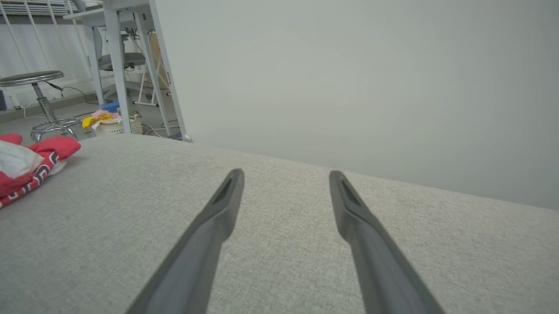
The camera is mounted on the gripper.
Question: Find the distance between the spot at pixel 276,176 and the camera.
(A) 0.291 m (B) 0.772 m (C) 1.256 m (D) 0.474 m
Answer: A

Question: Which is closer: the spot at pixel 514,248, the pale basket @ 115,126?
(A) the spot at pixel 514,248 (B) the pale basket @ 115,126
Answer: A

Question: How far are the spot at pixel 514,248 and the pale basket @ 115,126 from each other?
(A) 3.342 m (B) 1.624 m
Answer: B

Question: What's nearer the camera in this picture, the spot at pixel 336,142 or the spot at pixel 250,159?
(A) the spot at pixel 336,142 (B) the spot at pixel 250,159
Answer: B

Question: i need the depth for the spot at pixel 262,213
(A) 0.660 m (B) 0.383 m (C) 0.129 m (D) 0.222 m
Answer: D

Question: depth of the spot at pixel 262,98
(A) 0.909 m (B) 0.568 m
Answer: B

